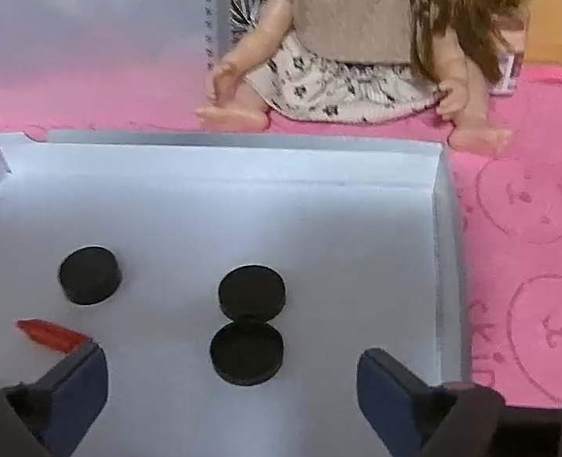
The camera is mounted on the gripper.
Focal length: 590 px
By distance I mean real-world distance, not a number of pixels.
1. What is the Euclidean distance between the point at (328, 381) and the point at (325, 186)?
about 132 mm
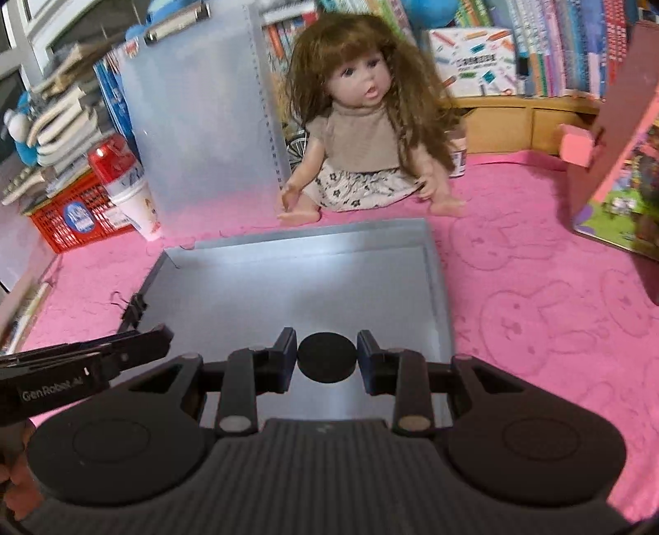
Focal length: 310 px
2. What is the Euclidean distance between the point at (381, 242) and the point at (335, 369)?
about 186 mm
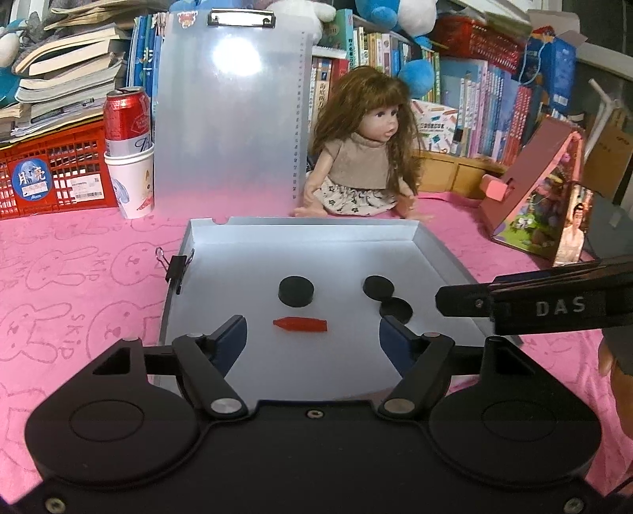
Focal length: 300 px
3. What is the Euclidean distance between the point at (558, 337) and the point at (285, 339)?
about 334 mm
